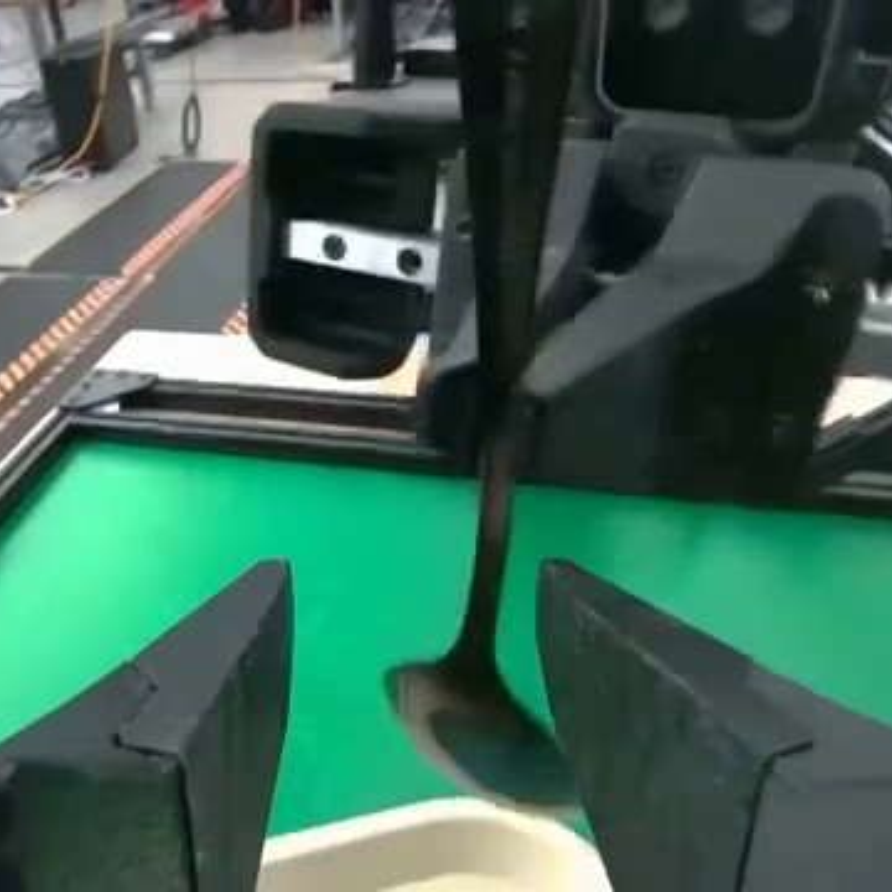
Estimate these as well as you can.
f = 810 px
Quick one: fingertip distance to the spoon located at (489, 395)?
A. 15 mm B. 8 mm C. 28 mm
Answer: C.
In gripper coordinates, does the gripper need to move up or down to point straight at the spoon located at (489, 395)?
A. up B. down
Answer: A.
